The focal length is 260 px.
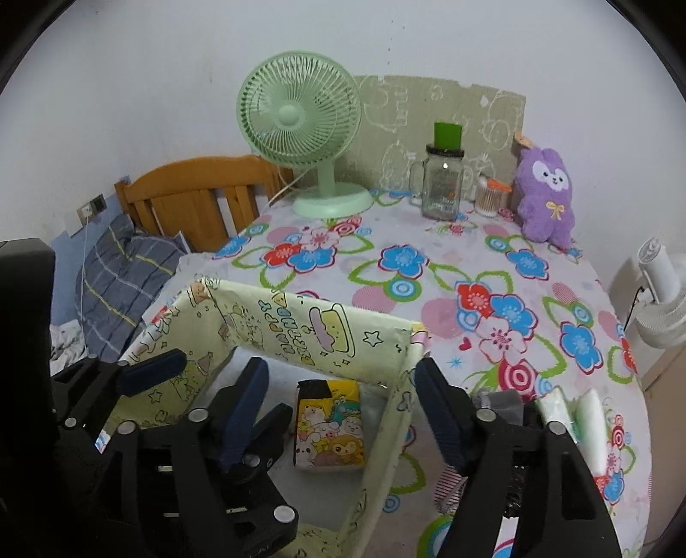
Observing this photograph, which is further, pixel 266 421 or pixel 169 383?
pixel 169 383

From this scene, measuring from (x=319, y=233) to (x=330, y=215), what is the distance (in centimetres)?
6.4

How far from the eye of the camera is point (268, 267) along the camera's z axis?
39.4 centimetres

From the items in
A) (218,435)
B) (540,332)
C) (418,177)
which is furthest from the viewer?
(418,177)

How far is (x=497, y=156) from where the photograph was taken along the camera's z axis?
456mm

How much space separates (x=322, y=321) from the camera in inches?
7.37

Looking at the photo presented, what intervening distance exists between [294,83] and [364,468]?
0.47 metres

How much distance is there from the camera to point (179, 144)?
2.172 feet

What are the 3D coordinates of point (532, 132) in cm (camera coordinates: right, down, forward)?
(42.2, -35.5, 38.2)

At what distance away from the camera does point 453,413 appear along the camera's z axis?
7.6 centimetres

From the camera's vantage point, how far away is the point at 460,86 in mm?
385

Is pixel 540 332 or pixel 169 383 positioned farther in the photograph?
pixel 540 332

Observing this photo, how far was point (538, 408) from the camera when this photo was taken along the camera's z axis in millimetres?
148

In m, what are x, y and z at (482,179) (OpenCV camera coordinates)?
(0.300, -0.243, 0.462)

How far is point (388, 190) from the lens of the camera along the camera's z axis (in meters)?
0.60

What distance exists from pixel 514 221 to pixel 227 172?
2.483 feet

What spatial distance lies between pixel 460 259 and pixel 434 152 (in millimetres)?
196
